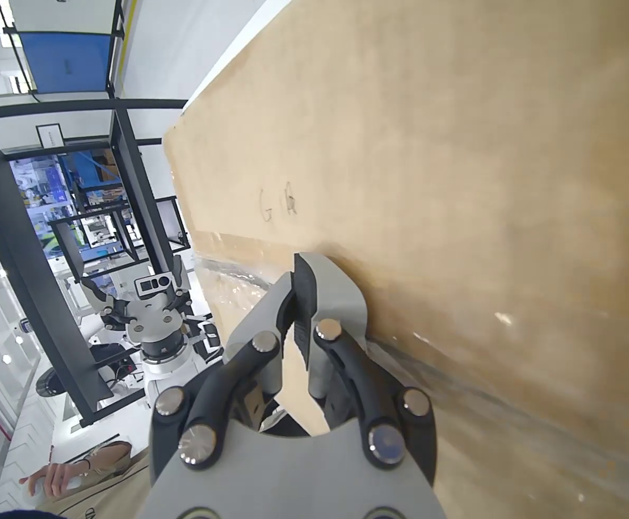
1. Does the tape near (228, 275) lie farther from the camera than the spot at (491, 85)? (yes/no)
yes
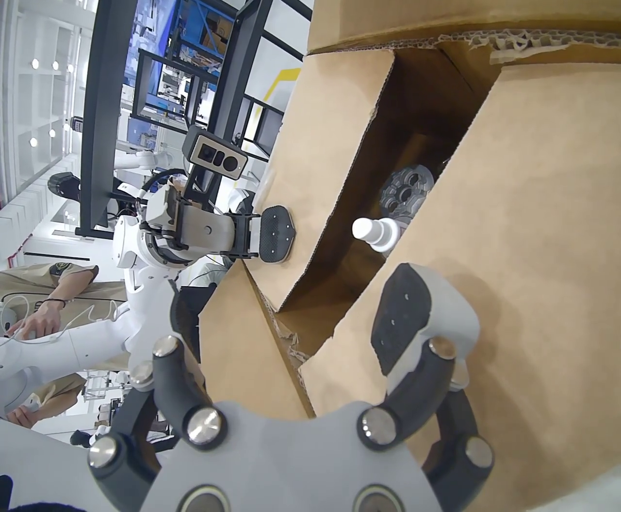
2. Does the spot at (399, 62) lie farther from the camera than the dark toothed disc near (406, 186)? (yes/no)
no
